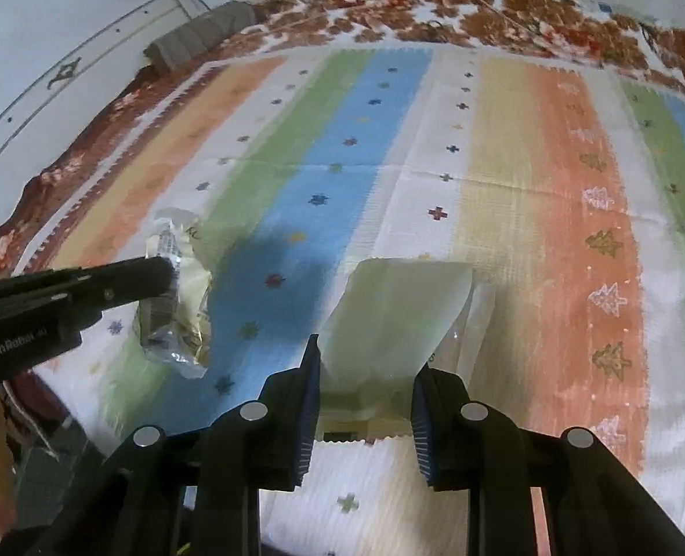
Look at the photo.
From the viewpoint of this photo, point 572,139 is 39.7cm away.
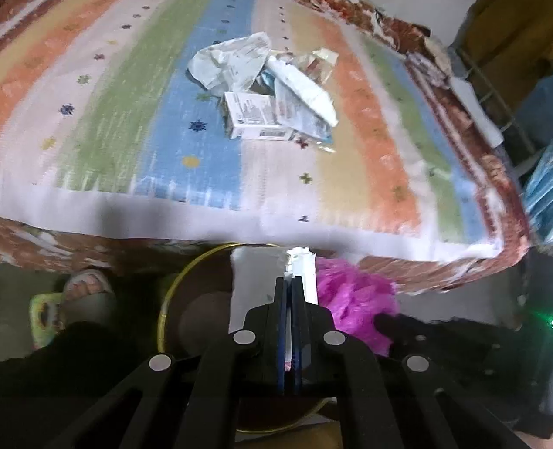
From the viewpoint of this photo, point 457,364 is 13.3cm away.
